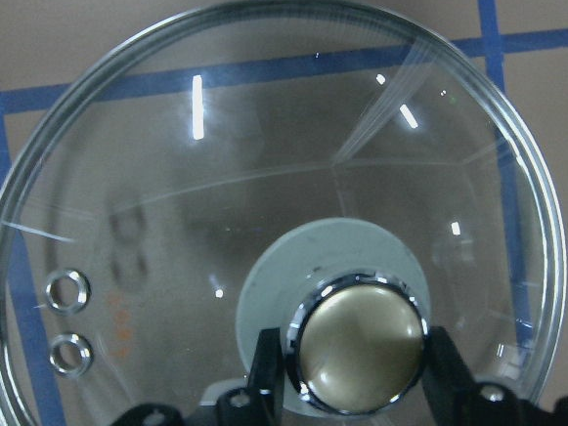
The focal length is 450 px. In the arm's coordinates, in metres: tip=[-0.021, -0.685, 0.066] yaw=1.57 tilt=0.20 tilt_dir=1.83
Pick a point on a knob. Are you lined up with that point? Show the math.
Knob: pixel (358, 343)
Going straight down, the gripper lands at: (350, 355)
Gap right in the image ≈ -0.005 m
Gap up in the image ≈ 0.016 m
Image right, in the arm's axes = (cos(yaw), sin(yaw)) = (cos(1.57), sin(1.57)) = (0.001, 1.000)
Image up, in the arm's axes = (-sin(yaw), cos(yaw)) = (-1.000, 0.001)
Move = gap right × image right + gap up × image up = -0.005 × (0.001, 1.000) + 0.016 × (-1.000, 0.001) = (-0.016, -0.005) m
Goal = tip + move = (-0.021, -0.685) + (-0.016, -0.005) = (-0.037, -0.690) m
Distance to move = √((-0.016)² + (-0.005)²) = 0.017 m
Lined up (within 0.02 m)? 0.017 < 0.02, so yes
